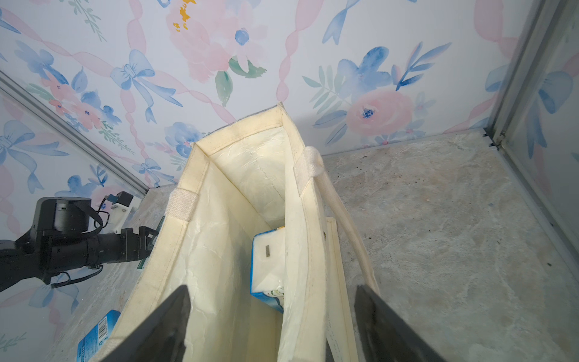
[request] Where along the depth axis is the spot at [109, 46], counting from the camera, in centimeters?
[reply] That's 49.9 centimeters.
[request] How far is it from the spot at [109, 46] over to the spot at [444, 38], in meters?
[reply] That's roughly 0.735 meters.
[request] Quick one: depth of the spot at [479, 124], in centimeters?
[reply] Depth: 47.2 centimeters.
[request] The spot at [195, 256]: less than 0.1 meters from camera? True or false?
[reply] false
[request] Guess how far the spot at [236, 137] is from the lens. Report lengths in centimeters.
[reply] I'd say 31.1 centimeters.
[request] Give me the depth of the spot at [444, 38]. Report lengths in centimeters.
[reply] The camera is 37.2 centimeters from the spot at [444, 38].
